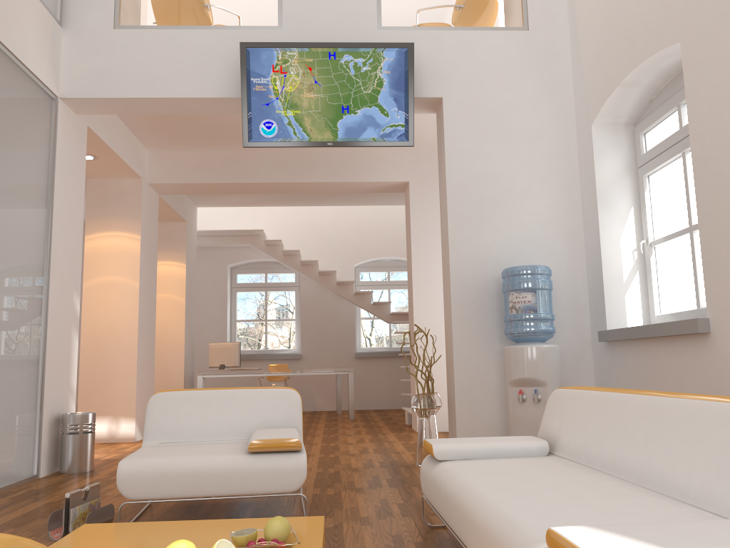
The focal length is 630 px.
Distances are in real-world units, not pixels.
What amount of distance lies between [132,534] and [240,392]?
4.58 feet

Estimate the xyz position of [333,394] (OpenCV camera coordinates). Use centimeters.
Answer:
(-56, 214, 1120)

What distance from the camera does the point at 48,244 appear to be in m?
4.94

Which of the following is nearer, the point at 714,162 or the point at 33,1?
the point at 714,162

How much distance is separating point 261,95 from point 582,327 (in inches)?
125

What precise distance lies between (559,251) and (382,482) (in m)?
2.35

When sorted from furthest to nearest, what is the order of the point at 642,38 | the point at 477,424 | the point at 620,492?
the point at 477,424
the point at 642,38
the point at 620,492

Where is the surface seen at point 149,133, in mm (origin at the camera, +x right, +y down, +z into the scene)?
(-2402, -1569, 7043)

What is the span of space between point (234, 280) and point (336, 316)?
2.04 meters

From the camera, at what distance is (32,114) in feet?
15.5

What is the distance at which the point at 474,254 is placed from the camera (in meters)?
5.12

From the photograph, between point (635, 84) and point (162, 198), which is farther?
point (162, 198)

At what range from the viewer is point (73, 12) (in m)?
5.26

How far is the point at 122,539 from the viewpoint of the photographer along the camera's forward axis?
2.39 meters

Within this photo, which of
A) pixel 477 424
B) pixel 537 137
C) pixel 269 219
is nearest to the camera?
pixel 477 424

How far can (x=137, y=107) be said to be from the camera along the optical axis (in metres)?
5.38

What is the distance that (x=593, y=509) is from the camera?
70.1 inches

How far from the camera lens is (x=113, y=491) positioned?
4.12 metres

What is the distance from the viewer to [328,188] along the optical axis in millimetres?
7937

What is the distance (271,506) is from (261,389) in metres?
0.67

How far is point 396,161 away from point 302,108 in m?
2.81

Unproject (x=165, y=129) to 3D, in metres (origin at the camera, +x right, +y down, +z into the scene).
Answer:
(-2.20, -1.59, 6.95)

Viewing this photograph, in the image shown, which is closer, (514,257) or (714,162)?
(714,162)
